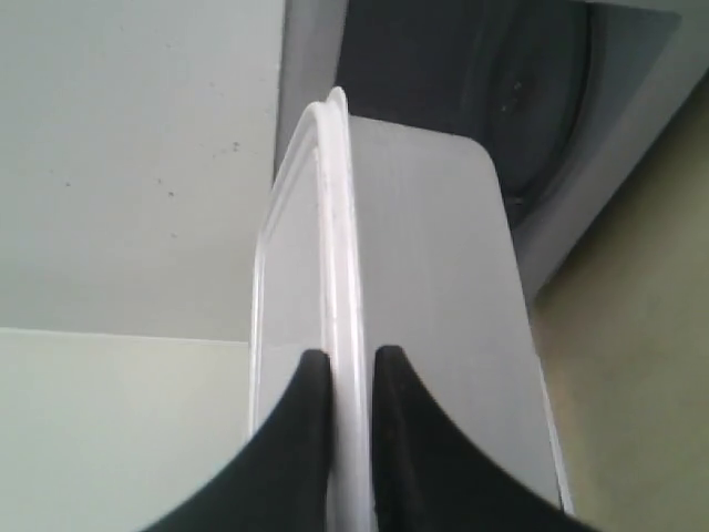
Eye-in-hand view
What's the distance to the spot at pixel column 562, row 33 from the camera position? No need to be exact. 416 millimetres
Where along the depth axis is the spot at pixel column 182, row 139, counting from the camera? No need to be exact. 707 millimetres
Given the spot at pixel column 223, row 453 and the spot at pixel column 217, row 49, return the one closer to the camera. the spot at pixel column 217, row 49
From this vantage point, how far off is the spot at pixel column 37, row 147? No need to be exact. 702 millimetres
